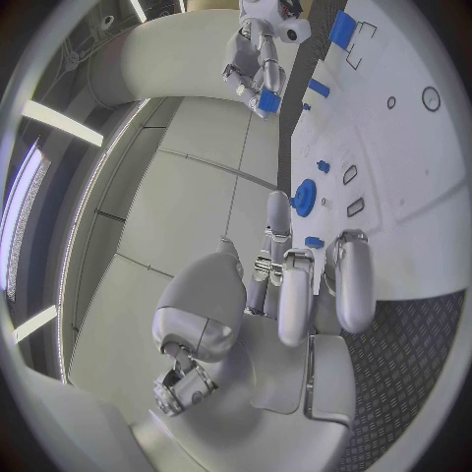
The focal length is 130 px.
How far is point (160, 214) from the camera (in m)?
1.091
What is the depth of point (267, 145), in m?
1.279
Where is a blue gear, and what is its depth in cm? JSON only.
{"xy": [305, 196], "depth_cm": 18.7}
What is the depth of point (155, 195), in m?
1.108
